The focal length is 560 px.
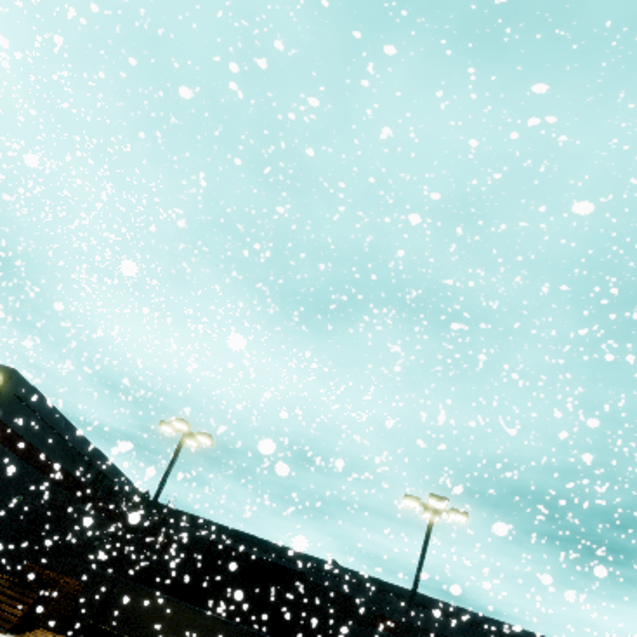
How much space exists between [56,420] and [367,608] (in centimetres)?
2641

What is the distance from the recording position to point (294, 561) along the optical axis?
137 feet

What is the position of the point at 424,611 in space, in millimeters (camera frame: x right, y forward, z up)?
(7801, 39386, -22173)

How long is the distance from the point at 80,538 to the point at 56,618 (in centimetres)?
1687

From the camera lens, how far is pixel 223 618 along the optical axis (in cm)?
2601

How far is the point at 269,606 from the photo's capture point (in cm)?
3018

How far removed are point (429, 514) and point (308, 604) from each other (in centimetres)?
1588

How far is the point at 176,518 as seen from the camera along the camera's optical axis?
44.1 metres

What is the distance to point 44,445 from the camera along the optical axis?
101ft

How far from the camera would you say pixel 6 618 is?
19276mm

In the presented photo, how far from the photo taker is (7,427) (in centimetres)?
2786

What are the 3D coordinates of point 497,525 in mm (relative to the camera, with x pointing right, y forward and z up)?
(1985, 6137, -2378)

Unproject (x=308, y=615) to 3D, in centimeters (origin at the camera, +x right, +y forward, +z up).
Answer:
(-70, 3212, -1860)

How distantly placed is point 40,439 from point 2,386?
204 inches

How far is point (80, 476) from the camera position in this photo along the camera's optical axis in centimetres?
3505

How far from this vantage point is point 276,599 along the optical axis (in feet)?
99.8
